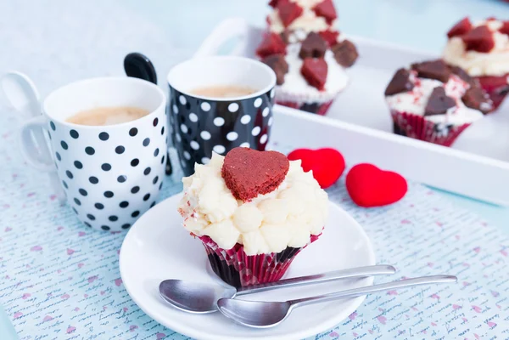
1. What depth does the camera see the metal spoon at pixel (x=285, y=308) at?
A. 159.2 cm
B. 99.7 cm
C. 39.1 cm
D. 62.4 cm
C.
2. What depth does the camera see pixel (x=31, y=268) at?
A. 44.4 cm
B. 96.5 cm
A.
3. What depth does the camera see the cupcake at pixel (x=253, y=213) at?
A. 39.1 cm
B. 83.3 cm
A.
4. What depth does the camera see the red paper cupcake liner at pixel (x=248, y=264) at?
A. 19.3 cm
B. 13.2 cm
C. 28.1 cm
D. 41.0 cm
D.
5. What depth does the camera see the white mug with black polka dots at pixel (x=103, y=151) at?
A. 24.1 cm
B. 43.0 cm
B.
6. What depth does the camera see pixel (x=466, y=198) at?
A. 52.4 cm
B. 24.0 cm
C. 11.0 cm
A.
